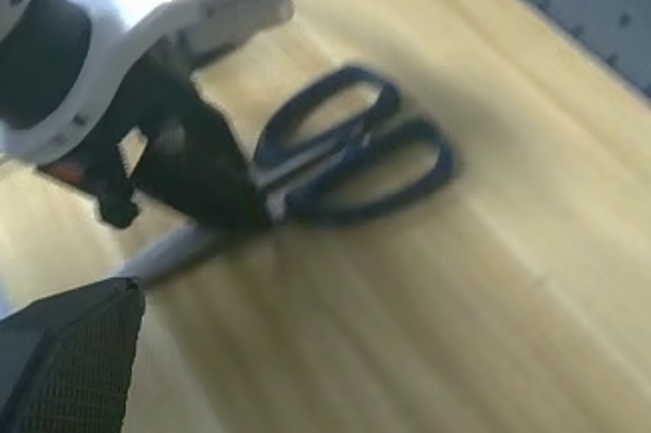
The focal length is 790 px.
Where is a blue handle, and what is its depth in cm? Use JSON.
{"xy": [312, 204], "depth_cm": 34.3}
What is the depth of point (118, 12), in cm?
24.5
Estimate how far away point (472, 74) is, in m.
0.38
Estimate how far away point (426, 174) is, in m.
0.34
